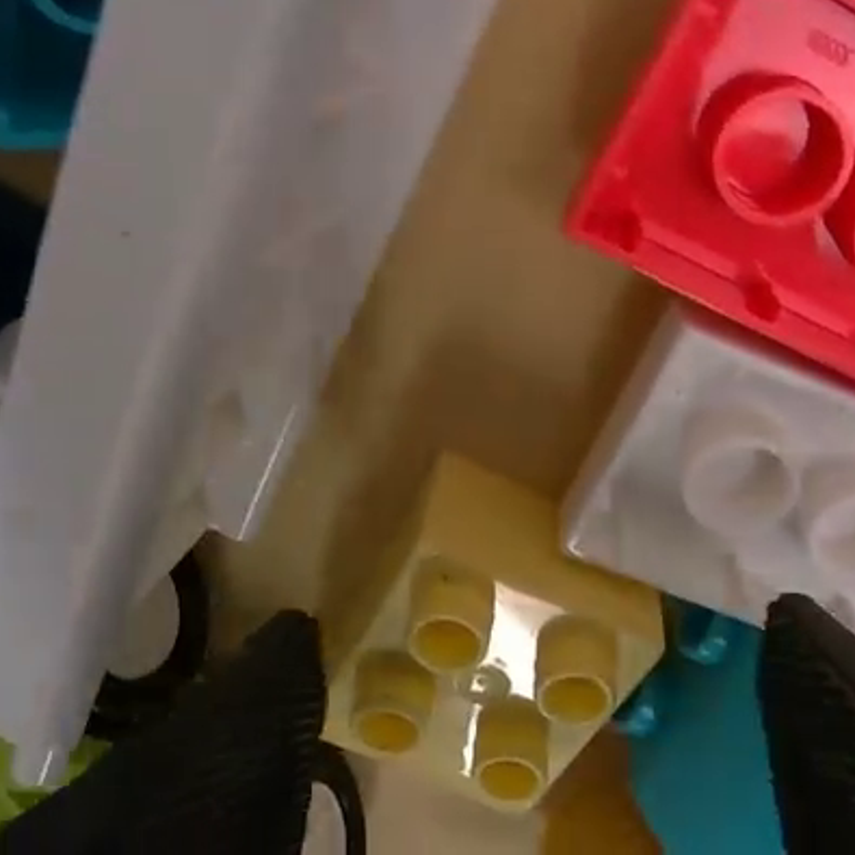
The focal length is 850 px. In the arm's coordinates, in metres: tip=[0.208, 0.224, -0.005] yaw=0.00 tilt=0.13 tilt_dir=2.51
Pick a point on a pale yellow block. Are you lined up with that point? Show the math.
Pale yellow block: at (457, 544)
Spot straight below the gripper: (546, 625)
Error right in the image ≈ -0.010 m
Error up in the image ≈ 0.009 m
Image right, in the arm's axes = (cos(yaw), sin(yaw)) = (cos(0.00), sin(0.00)) = (1.000, 0.000)
Image up, in the arm's axes = (-sin(yaw), cos(yaw)) = (0.000, 1.000)
Move = error right × image right + error up × image up = -0.010 × (1.000, 0.000) + 0.009 × (0.000, 1.000) = (-0.010, 0.009) m
New position = tip + move = (0.208, 0.224) + (-0.010, 0.009) = (0.198, 0.233) m
Length of the move = √((-0.010)² + 0.009²) = 0.013 m
Lined up (within 0.02 m)? 0.013 < 0.02, so yes
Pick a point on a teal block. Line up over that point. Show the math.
Teal block: at (711, 769)
Spot straight below the gripper: (546, 625)
Error right in the image ≈ 0.021 m
Error up in the image ≈ -0.022 m
Image right, in the arm's axes = (cos(yaw), sin(yaw)) = (cos(0.00), sin(0.00)) = (1.000, 0.000)
Image up, in the arm's axes = (-sin(yaw), cos(yaw)) = (0.000, 1.000)
Move = error right × image right + error up × image up = 0.021 × (1.000, 0.000) + (-0.022) × (0.000, 1.000) = (0.021, -0.022) m
New position = tip + move = (0.208, 0.224) + (0.021, -0.022) = (0.229, 0.202) m
Length of the move = √(0.021² + (-0.022)²) = 0.030 m
Lined up before the move (within 0.02 m)? 0.030 ≥ 0.02, so no
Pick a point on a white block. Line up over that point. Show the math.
White block: at (845, 505)
Spot straight below the gripper: (546, 625)
Error right in the image ≈ 0.034 m
Error up in the image ≈ 0.015 m
Image right, in the arm's axes = (cos(yaw), sin(yaw)) = (cos(0.00), sin(0.00)) = (1.000, 0.000)
Image up, in the arm's axes = (-sin(yaw), cos(yaw)) = (0.000, 1.000)
Move = error right × image right + error up × image up = 0.034 × (1.000, 0.000) + 0.015 × (0.000, 1.000) = (0.034, 0.015) m
New position = tip + move = (0.208, 0.224) + (0.034, 0.015) = (0.242, 0.239) m
Length of the move = √(0.034² + 0.015²) = 0.037 m
Lined up before the move (within 0.02 m)? 0.037 ≥ 0.02, so no
